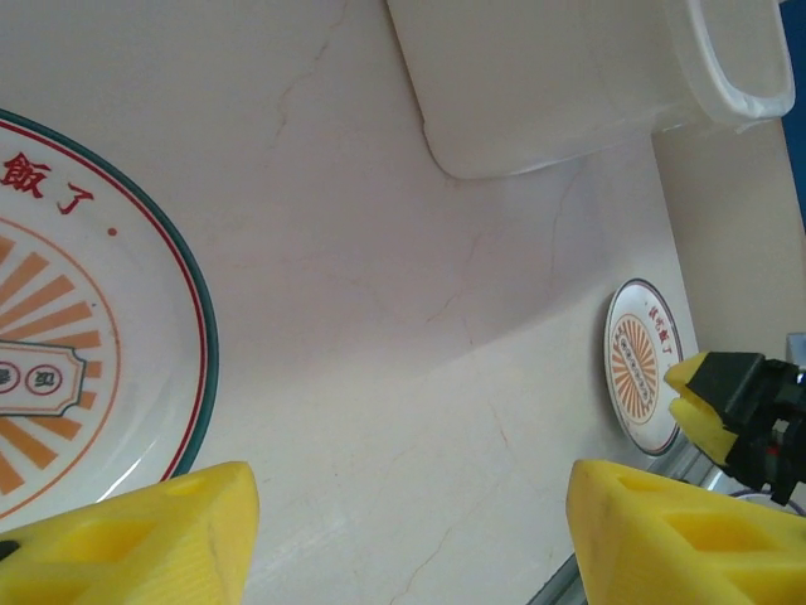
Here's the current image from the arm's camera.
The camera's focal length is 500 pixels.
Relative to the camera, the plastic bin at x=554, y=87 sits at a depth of 271 millimetres.
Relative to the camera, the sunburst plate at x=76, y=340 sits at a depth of 190 millimetres.
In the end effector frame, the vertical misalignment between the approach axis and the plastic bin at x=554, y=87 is 61 millimetres up.
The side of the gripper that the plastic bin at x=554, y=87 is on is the right.
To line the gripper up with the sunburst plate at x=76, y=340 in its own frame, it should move 129 millimetres to the left and 24 millimetres down.
